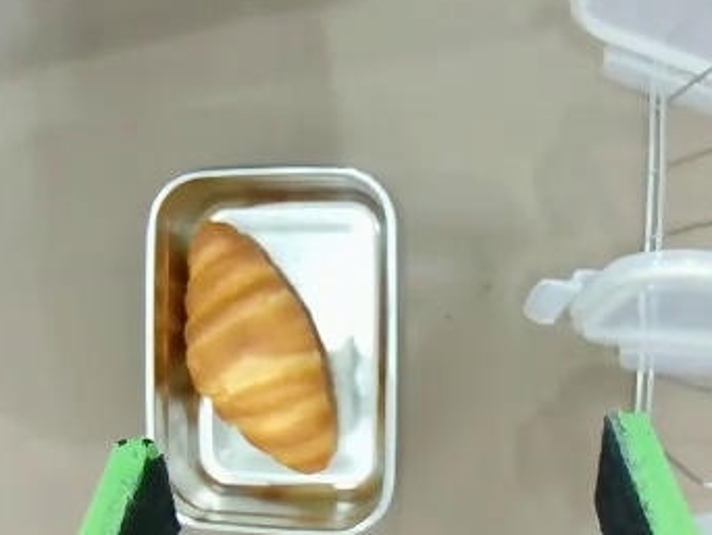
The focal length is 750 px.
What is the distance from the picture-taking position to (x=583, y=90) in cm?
41.1

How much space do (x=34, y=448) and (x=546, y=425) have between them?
31.5 centimetres

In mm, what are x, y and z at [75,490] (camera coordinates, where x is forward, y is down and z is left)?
(442, 140, 176)

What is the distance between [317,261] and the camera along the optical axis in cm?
42.4

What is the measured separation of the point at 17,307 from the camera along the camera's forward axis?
0.45 metres

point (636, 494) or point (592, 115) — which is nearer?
point (636, 494)

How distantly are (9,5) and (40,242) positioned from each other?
0.541ft

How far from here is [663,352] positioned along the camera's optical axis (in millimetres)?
391

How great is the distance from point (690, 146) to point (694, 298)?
0.537 ft

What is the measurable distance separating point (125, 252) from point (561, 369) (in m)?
0.26

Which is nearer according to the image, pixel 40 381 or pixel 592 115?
pixel 592 115

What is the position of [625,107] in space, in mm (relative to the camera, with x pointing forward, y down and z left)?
(409, -92, -153)

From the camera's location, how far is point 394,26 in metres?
0.42

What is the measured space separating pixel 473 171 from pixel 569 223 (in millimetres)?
61

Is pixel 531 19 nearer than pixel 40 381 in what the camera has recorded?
Yes

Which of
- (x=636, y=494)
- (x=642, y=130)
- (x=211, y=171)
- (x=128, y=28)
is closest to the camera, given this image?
(x=636, y=494)

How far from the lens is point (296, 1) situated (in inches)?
16.97

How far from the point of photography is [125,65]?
0.44 m

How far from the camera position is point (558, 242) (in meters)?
0.41

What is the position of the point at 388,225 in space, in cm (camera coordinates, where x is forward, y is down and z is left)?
(37.5, -2.1, -1.6)

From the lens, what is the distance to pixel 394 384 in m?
0.38

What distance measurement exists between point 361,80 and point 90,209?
18.0 centimetres

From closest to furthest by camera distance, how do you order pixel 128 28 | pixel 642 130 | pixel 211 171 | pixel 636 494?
pixel 636 494 < pixel 211 171 < pixel 642 130 < pixel 128 28
